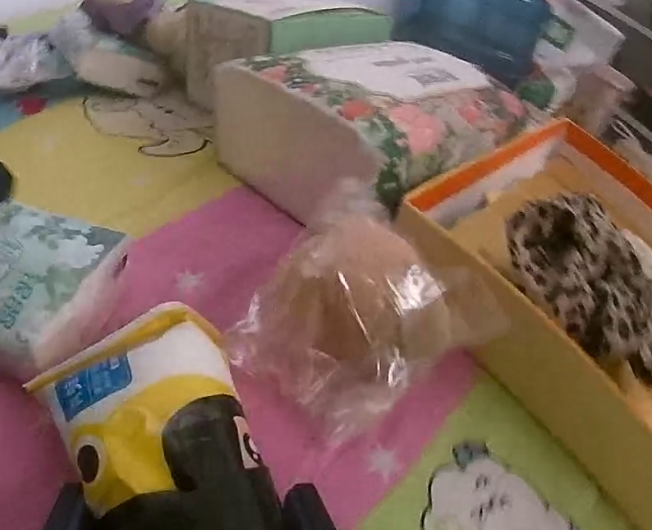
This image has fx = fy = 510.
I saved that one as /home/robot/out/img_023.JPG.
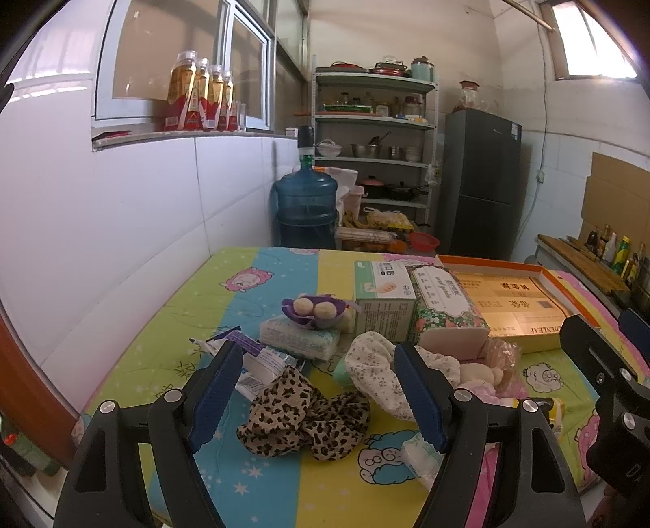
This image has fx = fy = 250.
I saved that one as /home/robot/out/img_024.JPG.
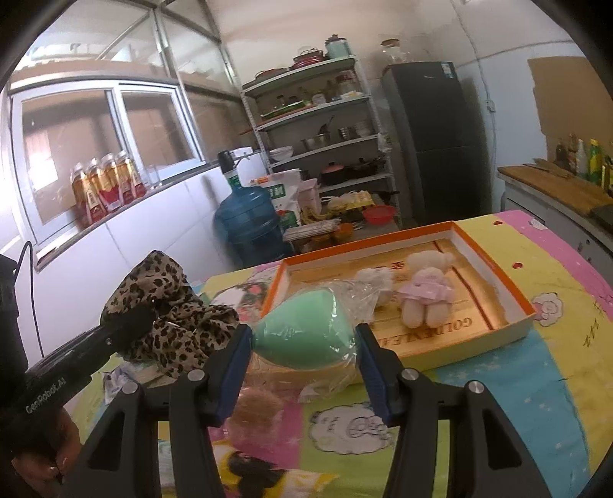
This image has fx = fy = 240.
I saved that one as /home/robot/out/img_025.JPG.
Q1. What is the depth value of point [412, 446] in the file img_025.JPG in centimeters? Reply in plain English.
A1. Close to 4.3 cm.

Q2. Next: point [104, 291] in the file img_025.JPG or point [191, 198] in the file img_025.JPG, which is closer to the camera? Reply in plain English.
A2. Point [104, 291] in the file img_025.JPG, it seems.

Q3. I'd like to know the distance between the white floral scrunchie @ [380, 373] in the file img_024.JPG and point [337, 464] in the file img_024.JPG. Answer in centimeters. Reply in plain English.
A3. Looks like 8.7 cm.

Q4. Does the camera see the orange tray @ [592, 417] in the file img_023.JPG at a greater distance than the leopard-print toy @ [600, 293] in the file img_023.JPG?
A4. no

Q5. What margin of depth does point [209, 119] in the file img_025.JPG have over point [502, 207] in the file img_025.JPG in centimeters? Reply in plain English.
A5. Something like 35.0 cm.

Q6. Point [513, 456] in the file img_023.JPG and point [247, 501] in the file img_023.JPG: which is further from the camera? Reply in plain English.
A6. My answer is point [513, 456] in the file img_023.JPG.

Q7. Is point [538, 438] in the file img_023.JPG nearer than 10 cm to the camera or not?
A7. no

